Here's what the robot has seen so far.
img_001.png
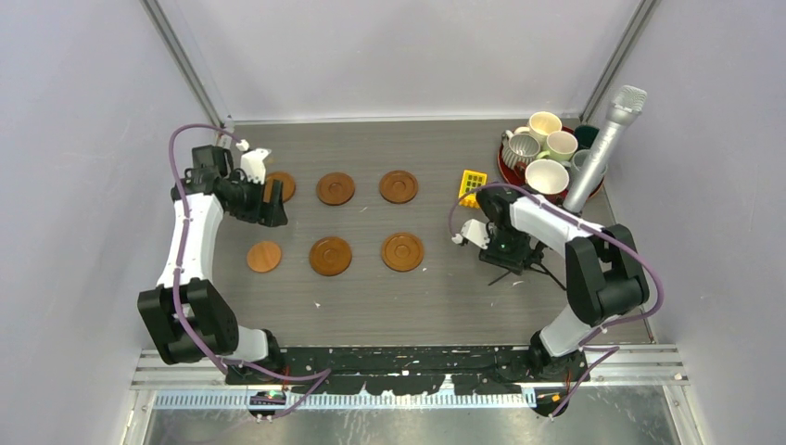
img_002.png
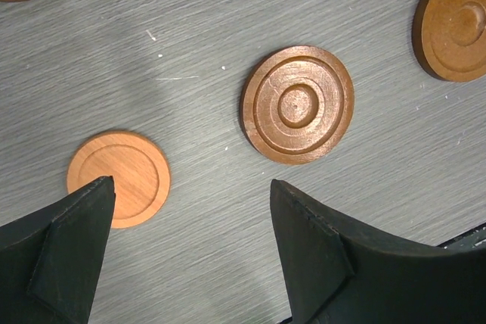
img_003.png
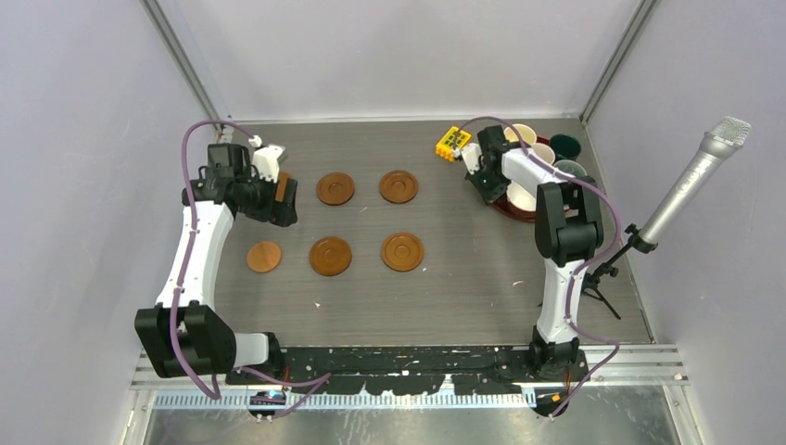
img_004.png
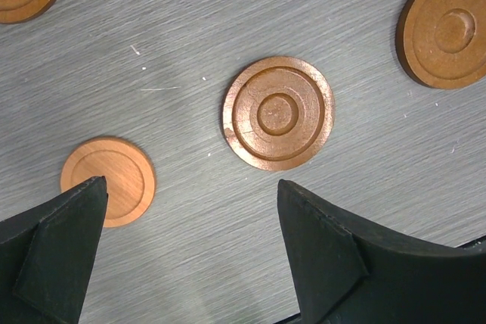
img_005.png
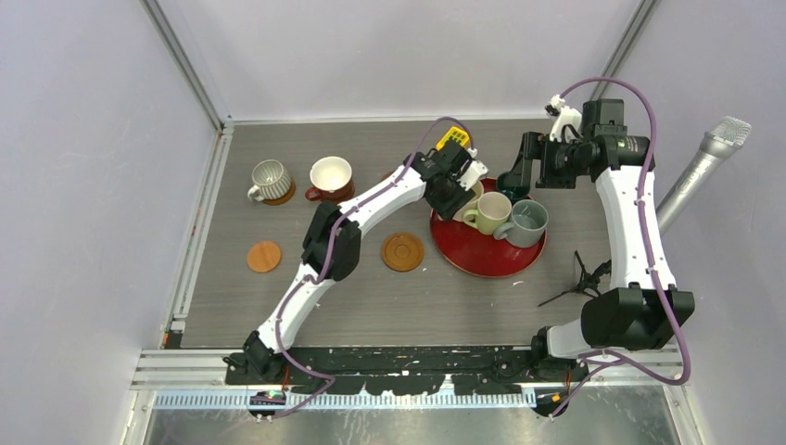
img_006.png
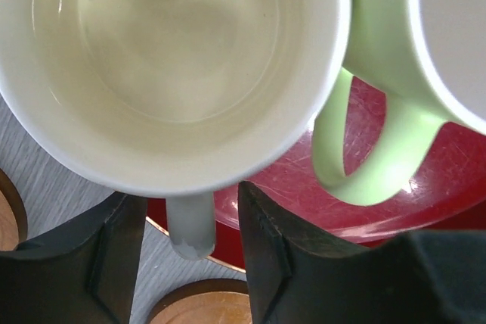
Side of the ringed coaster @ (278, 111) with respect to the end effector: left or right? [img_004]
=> Right
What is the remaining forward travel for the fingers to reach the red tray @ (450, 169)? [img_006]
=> 27 mm
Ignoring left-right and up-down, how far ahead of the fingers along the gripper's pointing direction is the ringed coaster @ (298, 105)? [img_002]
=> 138 mm
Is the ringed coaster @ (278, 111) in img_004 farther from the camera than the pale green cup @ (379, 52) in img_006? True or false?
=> True
